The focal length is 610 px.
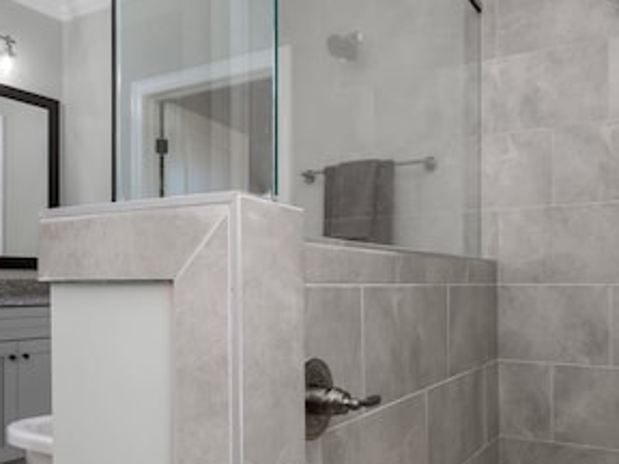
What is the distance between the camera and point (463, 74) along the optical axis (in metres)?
2.38

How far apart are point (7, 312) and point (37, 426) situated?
1496mm

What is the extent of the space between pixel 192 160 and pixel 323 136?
491mm

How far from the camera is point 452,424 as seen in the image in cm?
183

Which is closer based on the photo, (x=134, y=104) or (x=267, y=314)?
(x=267, y=314)

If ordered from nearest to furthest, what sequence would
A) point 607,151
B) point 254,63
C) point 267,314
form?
point 267,314 → point 254,63 → point 607,151

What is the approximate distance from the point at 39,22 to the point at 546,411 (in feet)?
11.8

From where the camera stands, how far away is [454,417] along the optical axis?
1856 mm

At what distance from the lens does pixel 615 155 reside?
7.24 ft

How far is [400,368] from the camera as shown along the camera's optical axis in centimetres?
148

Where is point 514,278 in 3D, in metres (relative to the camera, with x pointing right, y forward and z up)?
(0.79, 2.35, -0.18)

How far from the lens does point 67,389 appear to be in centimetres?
103

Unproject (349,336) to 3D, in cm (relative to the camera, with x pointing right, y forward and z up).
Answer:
(8, 125, -22)

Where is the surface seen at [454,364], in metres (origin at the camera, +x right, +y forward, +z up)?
(0.45, 1.86, -0.41)

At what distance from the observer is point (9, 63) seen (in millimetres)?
3711

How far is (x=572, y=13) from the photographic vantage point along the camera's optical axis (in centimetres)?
233

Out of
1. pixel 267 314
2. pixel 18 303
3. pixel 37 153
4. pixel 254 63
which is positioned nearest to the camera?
pixel 267 314

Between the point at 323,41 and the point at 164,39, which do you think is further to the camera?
the point at 323,41

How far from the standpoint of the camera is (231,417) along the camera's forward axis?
0.84 metres

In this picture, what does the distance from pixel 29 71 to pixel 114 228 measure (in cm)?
329

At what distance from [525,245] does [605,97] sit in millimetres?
593

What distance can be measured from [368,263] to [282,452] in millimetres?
537

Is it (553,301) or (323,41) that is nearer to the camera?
(323,41)
